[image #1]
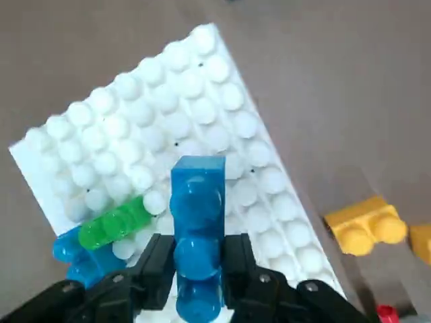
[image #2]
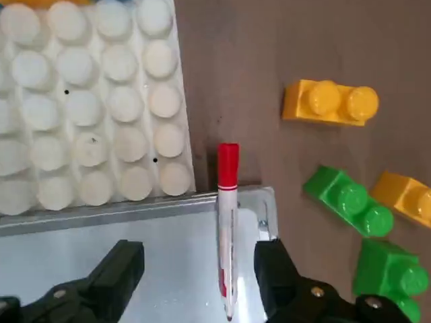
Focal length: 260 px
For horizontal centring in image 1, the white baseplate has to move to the right.
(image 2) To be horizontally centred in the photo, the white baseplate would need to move right.
